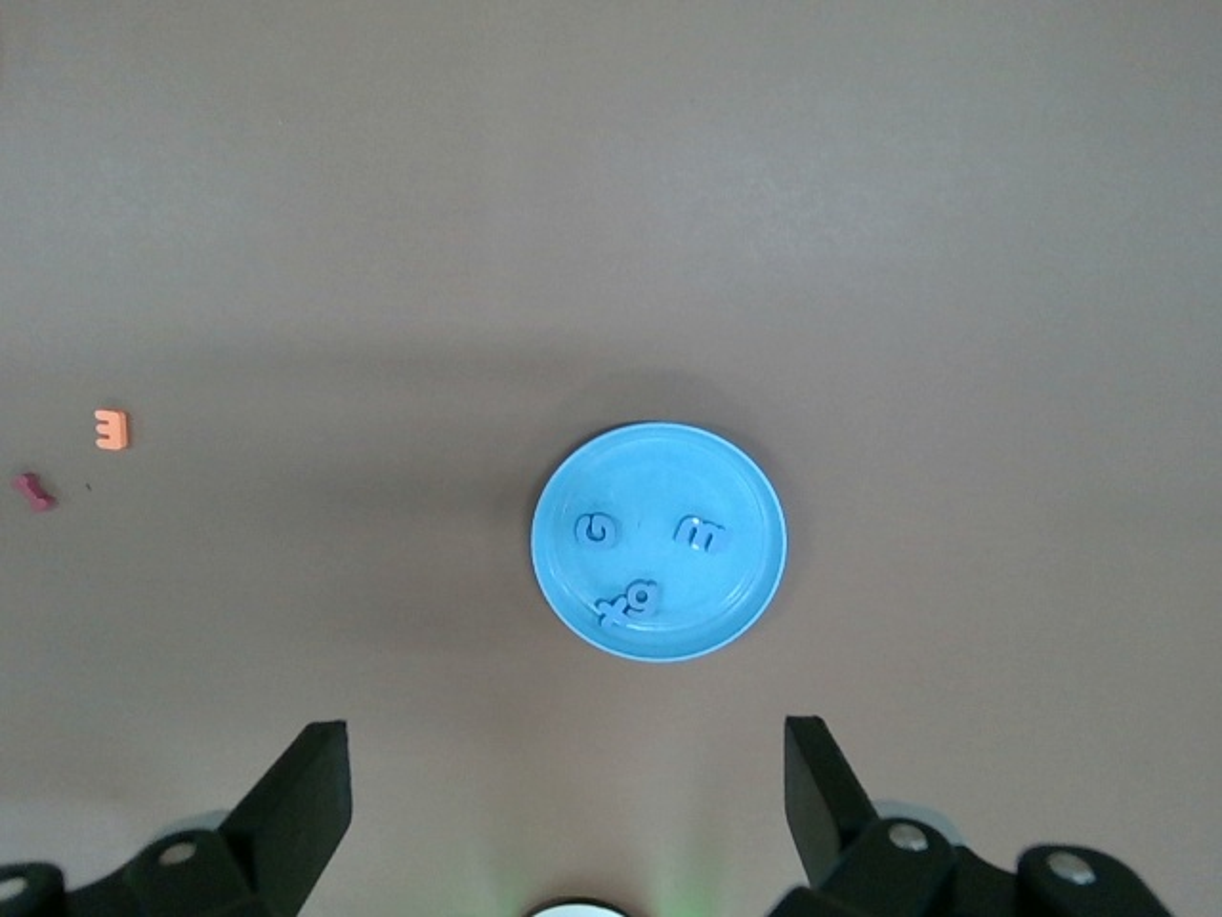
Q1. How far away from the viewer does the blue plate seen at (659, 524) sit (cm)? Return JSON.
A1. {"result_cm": 58.9}

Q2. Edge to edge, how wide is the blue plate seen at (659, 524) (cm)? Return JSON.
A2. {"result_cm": 19.7}

